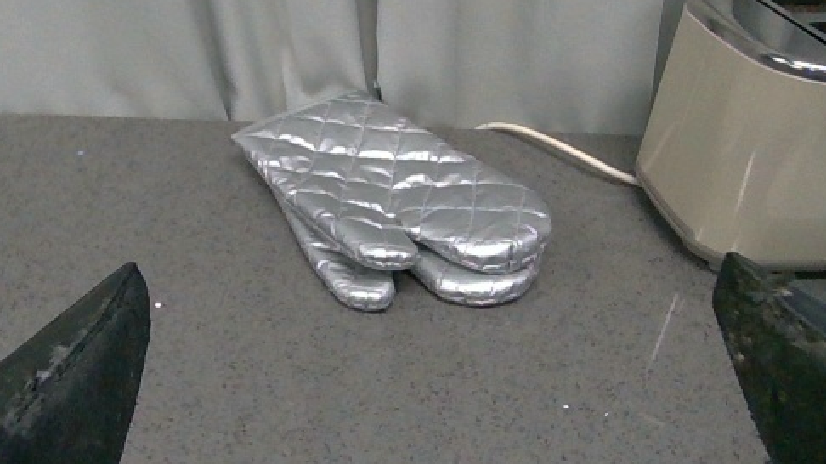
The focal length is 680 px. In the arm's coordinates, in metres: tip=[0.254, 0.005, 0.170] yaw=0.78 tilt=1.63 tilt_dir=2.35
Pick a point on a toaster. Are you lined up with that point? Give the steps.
Toaster: at (775, 145)
Where the gripper would land if lowered vertically: below the picture
Error right in the picture ≈ 0.274 m
Error up in the picture ≈ 0.320 m
Picture right, in the arm's axes = (cos(yaw), sin(yaw)) = (cos(0.78), sin(0.78)) = (0.711, 0.703)
Picture up, in the arm's axes = (-sin(yaw), cos(yaw)) = (-0.703, 0.711)
Move = error right × picture right + error up × picture up = 0.274 × (0.711, 0.703) + 0.320 × (-0.703, 0.711) = (-0.030, 0.420) m
Target = tip + move = (0.254, 0.005) + (-0.030, 0.420) = (0.224, 0.425) m
Distance to move = √((-0.030)² + 0.420²) = 0.421 m
Lined up (within 0.02 m)? 0.421 ≥ 0.02, so no
